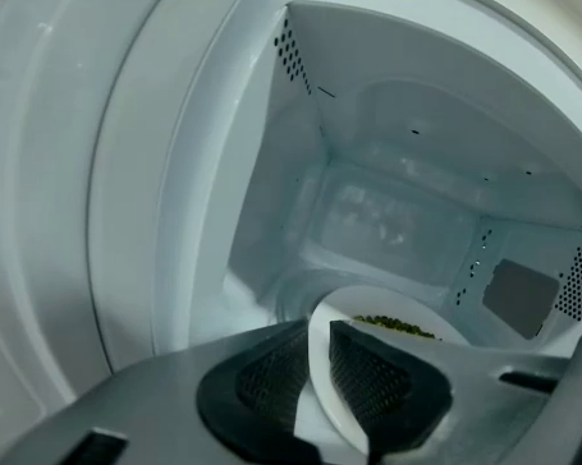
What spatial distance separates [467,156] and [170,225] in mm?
230

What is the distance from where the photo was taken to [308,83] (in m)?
0.096

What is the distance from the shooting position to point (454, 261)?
0.874 feet

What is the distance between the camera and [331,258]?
32.0cm

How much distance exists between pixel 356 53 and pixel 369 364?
13.5 centimetres

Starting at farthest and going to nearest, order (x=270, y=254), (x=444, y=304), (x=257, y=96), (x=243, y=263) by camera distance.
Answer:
(x=444, y=304) → (x=270, y=254) → (x=243, y=263) → (x=257, y=96)

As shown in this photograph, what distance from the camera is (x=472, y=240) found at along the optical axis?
9.64 inches

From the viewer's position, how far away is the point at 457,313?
8.89 inches

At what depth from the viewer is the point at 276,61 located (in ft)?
0.203

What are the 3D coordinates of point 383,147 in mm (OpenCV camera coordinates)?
(106, -101, 199)

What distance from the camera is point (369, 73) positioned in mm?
74

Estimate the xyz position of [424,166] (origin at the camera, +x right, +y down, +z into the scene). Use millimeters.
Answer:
(165, -84, 200)

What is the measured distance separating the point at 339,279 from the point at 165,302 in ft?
0.818

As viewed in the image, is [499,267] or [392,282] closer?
[499,267]

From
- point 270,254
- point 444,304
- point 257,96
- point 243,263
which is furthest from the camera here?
point 444,304

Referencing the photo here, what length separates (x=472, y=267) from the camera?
0.230m

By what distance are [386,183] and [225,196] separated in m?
0.278

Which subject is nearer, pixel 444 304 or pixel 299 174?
pixel 299 174

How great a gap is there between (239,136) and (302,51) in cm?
5.4

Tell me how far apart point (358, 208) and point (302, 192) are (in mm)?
102

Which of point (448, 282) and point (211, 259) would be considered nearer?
point (211, 259)

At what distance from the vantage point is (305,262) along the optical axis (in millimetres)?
303

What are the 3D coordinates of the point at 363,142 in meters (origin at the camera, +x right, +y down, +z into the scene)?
(0.082, -0.105, 0.200)
